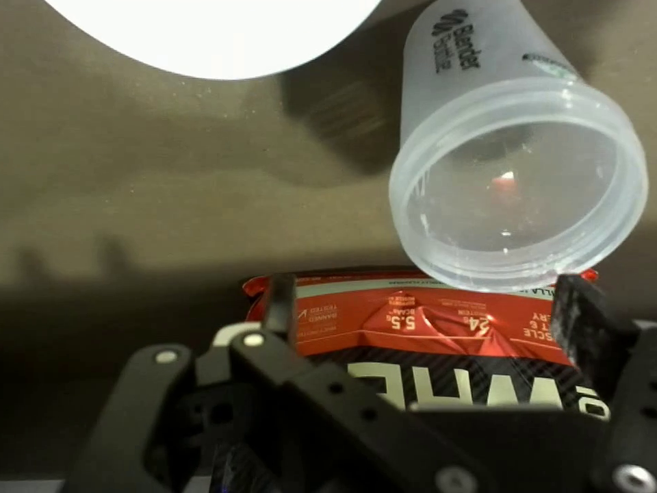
Okay, how far behind pixel (531, 383) does pixel (11, 410) sit? Answer in a sentence. The depth gap between pixel (531, 383) and the farther pixel (11, 410) is 26.6 centimetres.
What is the distance between the camera and pixel (638, 74)? Answer in a sentence. From the lens, pixel (638, 74) is about 27.9 centimetres away.
Can you estimate how far pixel (408, 347) is from pixel (37, 392)? Answer in a sentence. Between pixel (37, 392) and pixel (408, 347), the distance is 48.5 centimetres.
